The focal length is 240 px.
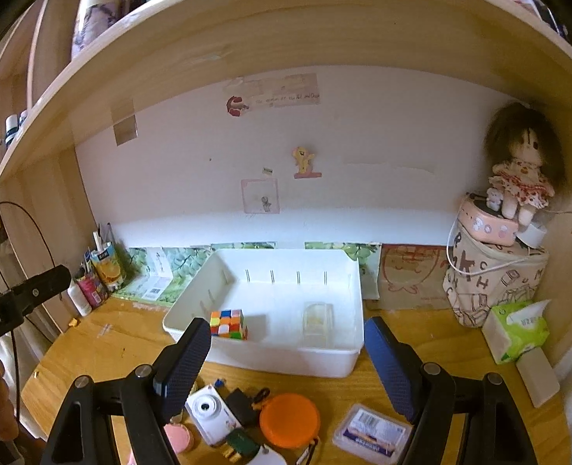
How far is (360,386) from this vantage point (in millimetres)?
292

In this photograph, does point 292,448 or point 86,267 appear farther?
point 86,267

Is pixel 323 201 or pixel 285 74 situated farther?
pixel 323 201

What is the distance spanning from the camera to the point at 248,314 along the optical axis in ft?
1.514

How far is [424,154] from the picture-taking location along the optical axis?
14.46 inches

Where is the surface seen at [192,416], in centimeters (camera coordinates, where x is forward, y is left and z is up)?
(24.7, 13.5, -25.5)

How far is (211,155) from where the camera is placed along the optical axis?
0.444 meters

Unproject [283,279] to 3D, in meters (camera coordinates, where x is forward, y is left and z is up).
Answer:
(0.534, 0.007, -0.106)

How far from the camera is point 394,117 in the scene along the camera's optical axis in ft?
1.155

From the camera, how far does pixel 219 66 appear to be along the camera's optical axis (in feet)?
1.176

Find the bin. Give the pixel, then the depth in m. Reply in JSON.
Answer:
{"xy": [285, 361], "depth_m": 0.303}

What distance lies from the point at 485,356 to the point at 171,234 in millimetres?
726

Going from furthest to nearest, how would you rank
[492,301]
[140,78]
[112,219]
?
[112,219] → [140,78] → [492,301]

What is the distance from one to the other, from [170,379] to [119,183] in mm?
620

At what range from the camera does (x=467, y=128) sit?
322 millimetres

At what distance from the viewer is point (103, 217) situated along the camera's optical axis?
0.567m

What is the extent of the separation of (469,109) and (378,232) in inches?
12.50

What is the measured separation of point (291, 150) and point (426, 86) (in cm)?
28.0
